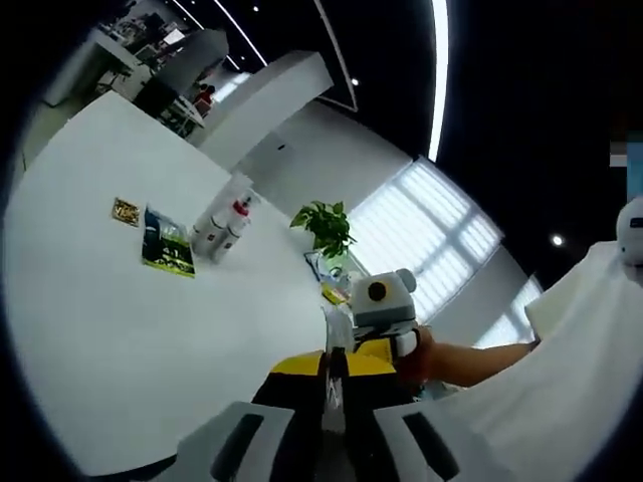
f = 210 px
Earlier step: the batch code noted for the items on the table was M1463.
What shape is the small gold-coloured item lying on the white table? It is roughly square.
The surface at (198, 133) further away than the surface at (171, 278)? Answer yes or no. Yes
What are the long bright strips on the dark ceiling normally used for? They are used to light up the room.
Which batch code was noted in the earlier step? M1463
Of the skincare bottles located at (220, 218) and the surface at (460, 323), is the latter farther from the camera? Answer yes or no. Yes
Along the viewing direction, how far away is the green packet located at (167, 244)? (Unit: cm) About 31 centimetres
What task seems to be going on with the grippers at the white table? Handling items on a table
